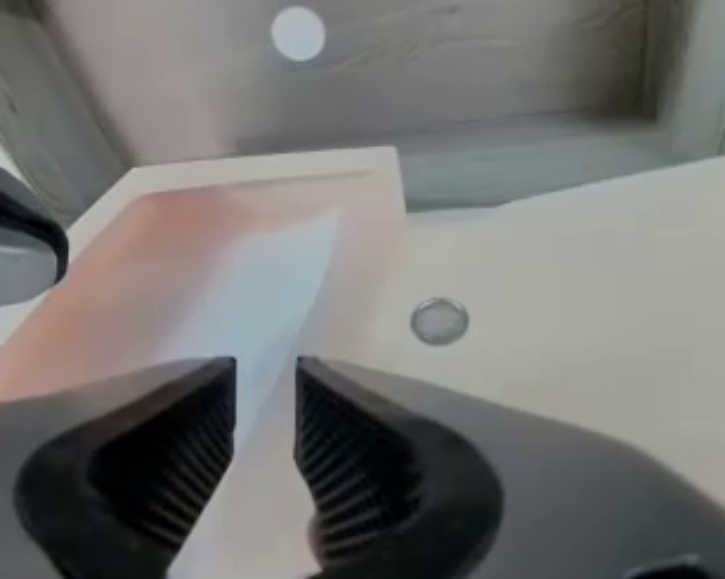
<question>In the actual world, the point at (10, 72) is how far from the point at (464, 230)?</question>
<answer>Roughly 48.1 centimetres</answer>
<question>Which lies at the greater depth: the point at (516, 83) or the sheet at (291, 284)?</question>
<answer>The point at (516, 83)</answer>
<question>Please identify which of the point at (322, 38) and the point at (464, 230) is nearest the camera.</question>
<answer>The point at (464, 230)</answer>
